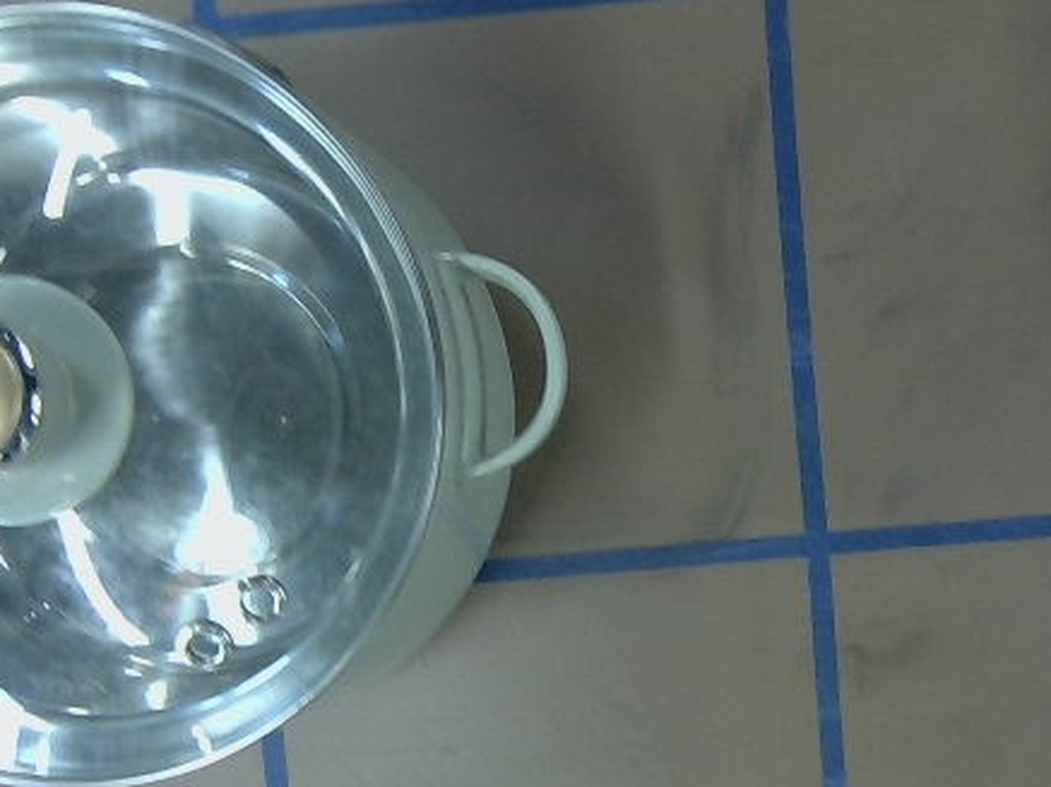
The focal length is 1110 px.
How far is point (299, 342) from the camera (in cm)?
37.5
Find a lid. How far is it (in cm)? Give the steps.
Location: (167, 364)
Edge pixels: (167, 25), (167, 773)
Apparent size = 773 - 25 = 748 px
Physical size ≈ 23.7 cm
Distance from the camera = focal length × physical size / apparent size = 1110 × 23.7 / 748 = 35.2 cm
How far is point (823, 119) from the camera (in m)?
0.463
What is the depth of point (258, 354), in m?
0.374
